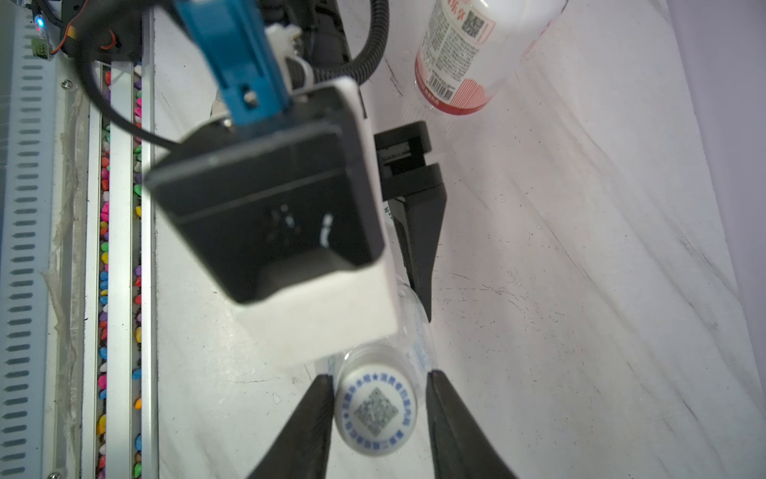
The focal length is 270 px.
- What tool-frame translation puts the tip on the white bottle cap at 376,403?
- I'd say 0.1 centimetres left, 0.2 centimetres down and 0.4 centimetres back.
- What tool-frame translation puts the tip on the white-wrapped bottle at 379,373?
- I'd say 0.0 centimetres left, 0.8 centimetres up and 0.1 centimetres back.
